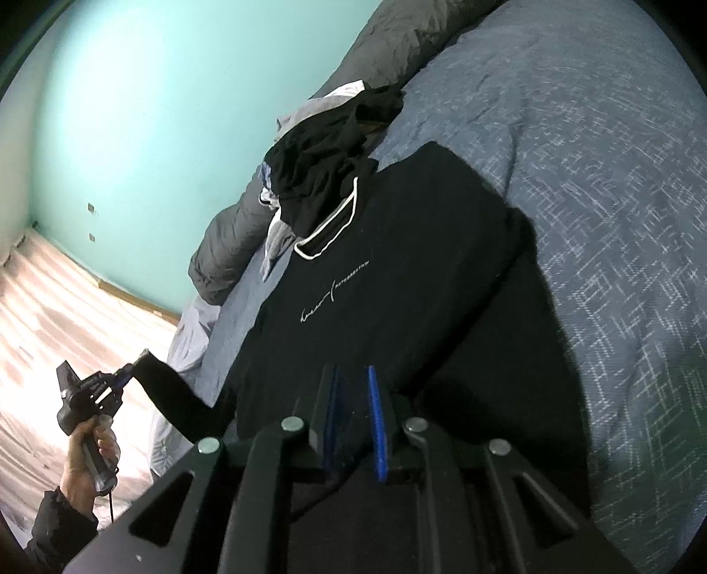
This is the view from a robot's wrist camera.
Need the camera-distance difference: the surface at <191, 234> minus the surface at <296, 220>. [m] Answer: approximately 0.681 meters
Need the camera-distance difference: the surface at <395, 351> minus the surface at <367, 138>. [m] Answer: approximately -0.334 meters
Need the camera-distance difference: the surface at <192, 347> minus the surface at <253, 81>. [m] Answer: approximately 0.365 meters
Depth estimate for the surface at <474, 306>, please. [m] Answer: approximately 0.140 meters
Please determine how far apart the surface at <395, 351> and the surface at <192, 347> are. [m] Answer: approximately 1.264 meters
